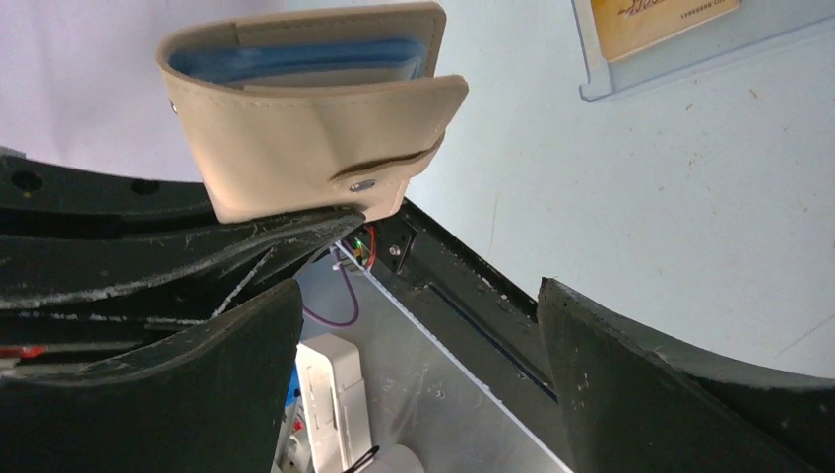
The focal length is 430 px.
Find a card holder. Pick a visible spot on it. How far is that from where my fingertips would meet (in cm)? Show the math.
Where the fingertips would meet: pixel (419, 287), depth ≈ 14.9 cm
Card holder: pixel (315, 148), depth ≈ 12.7 cm
Forward = object depth - fingertip depth = 12.7 - 14.9 = -2.2 cm
Right of the fingertips ≈ -3.1 cm
Down from the fingertips ≈ -4.4 cm
Straight-line distance = √(forward² + right² + down²) = √((-2.2)² + (-3.1)² + (-4.4)²) = 5.8 cm
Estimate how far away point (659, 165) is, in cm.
33.1
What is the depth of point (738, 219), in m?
0.30
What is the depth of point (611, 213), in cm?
36.5
